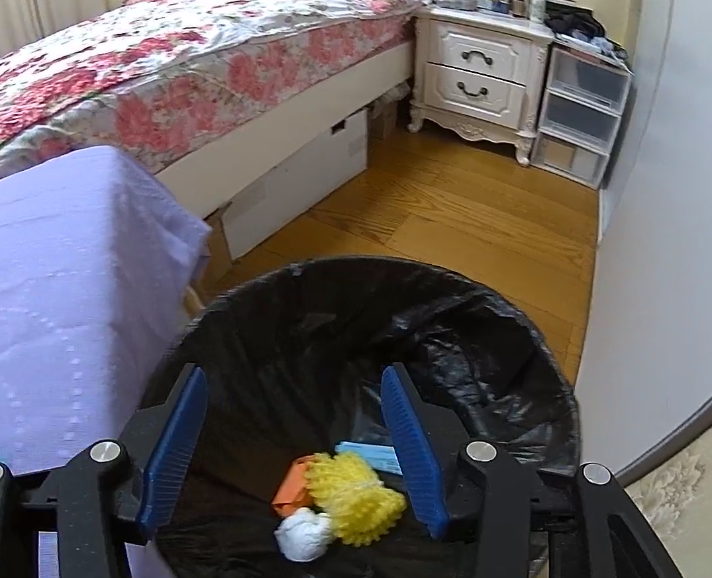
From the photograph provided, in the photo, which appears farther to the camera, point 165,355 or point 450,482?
point 165,355

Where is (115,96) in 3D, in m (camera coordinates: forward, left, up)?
(0.535, 0.389, 0.321)

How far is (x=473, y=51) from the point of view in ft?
4.28

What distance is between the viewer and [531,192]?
140.1cm

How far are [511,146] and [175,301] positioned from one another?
1678mm

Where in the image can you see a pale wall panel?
[692, 142]

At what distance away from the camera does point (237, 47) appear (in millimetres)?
717

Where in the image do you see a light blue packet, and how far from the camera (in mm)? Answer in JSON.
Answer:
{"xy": [367, 454], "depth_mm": 311}

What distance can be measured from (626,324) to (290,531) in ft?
2.30

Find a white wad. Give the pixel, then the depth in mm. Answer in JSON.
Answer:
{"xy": [305, 533], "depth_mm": 257}

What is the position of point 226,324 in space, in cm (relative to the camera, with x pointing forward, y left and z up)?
(28.0, 9.2, -2.6)

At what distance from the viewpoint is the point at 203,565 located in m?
0.18

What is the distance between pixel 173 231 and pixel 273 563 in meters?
0.30

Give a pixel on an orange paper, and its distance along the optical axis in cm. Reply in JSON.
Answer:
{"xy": [291, 487], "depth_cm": 29.2}

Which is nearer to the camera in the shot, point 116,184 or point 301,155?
point 116,184

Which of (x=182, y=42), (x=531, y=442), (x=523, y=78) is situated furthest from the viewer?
(x=523, y=78)

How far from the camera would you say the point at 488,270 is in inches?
44.05

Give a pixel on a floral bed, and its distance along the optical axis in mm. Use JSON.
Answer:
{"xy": [162, 69], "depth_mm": 599}

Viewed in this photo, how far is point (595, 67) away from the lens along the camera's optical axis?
3.781 ft

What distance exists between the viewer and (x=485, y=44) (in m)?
1.26

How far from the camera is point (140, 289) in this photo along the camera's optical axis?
0.24 meters

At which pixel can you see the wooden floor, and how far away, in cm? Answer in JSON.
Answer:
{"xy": [427, 214], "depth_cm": 128.3}

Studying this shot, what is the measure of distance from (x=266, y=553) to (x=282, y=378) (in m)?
0.14
